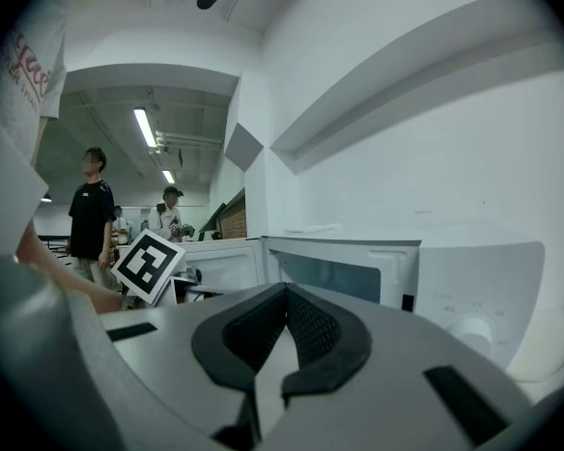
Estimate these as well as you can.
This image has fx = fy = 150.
Depth reading at the spot at (257, 232)?
(1) 23.8 cm (2) 45.5 cm (3) 87.1 cm
3

distance camera the spot at (342, 123)
(1) 50.6 cm (2) 141.3 cm (3) 84.5 cm
1

If you stretched a string from the spot at (257, 148) straight to the spot at (257, 232), how long would it be?
(1) 50.0 cm (2) 35.5 cm (3) 70.3 cm
1

Between the spot at (345, 80) and the spot at (204, 217), what's closest to the camera?
(1) the spot at (345, 80) (2) the spot at (204, 217)
1

I want to know how far the spot at (257, 148) is from the camera.
(1) 47.5 cm (2) 17.7 cm (3) 77.9 cm (4) 29.0 cm
3

